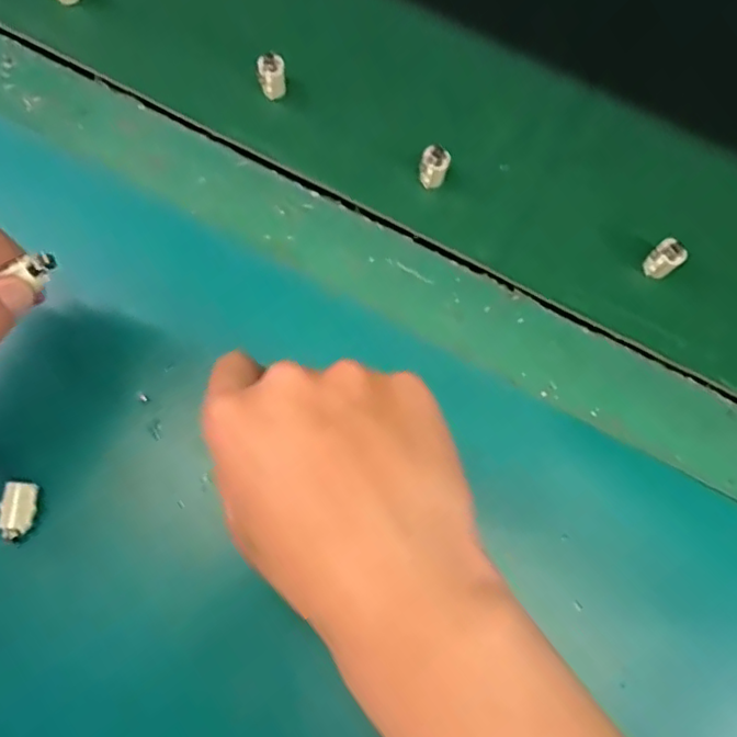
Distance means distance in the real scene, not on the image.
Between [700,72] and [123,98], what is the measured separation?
451 millimetres

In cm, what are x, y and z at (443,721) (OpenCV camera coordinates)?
(2.1, 9.9, 18.0)

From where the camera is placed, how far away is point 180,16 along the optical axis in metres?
0.423

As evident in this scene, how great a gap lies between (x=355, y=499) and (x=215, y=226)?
213 mm

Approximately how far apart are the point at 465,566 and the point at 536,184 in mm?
257

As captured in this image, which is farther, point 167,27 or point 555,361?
point 167,27

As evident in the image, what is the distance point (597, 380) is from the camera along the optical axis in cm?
34.2

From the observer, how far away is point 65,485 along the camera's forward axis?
1.201 feet

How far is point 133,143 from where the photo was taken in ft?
1.197

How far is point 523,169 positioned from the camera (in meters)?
0.377

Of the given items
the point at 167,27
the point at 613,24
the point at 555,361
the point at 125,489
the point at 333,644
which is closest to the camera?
the point at 333,644

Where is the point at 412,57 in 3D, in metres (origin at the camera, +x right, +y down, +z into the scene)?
(0.026, -0.182, 0.376)

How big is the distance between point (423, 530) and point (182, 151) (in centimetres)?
26.8

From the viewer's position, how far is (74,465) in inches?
14.31

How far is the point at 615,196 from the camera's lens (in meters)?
0.373

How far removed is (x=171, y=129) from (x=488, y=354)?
21.9 cm

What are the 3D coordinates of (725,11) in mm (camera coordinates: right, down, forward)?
(277, -277, 500)

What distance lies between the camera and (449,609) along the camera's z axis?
18.7 cm

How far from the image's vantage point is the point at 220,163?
0.363 metres

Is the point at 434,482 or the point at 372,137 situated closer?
the point at 434,482

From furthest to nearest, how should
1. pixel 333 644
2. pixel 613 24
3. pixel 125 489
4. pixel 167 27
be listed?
1. pixel 613 24
2. pixel 167 27
3. pixel 125 489
4. pixel 333 644

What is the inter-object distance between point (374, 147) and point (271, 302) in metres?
0.117
